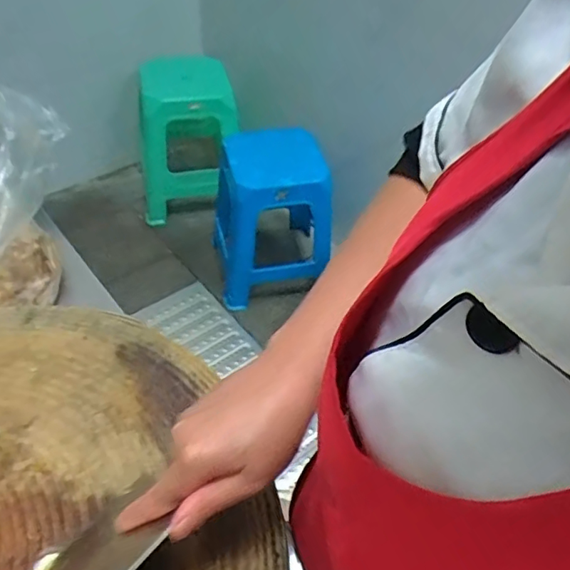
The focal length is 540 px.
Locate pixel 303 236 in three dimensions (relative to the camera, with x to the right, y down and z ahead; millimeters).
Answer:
(72, -193, 2124)

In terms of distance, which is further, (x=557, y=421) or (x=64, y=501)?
(x=64, y=501)

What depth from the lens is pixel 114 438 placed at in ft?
1.484

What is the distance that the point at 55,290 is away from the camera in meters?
0.634

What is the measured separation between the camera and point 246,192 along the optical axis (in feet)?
4.736

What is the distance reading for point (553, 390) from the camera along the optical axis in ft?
0.562

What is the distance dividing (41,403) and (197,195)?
1635 millimetres

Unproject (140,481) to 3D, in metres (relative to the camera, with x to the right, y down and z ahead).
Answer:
(-0.115, 0.155, 0.426)

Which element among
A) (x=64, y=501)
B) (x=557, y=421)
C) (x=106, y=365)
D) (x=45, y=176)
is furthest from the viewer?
(x=45, y=176)

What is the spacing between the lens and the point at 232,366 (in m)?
1.608

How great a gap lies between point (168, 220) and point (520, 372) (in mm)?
1945

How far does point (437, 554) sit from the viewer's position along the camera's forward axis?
0.176m

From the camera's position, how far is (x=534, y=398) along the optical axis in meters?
0.174

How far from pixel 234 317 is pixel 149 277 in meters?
0.339

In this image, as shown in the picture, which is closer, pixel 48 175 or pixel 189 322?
pixel 48 175

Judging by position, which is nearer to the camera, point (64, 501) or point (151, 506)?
point (151, 506)

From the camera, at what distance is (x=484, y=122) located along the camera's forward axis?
275mm

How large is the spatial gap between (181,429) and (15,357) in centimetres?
24.2

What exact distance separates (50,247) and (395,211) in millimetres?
444

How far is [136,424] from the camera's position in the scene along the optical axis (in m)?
0.463

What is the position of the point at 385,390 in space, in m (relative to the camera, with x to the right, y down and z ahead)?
(0.040, 0.042, 0.216)

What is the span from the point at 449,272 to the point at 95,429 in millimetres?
350

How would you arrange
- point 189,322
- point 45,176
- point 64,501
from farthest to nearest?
point 189,322 → point 45,176 → point 64,501
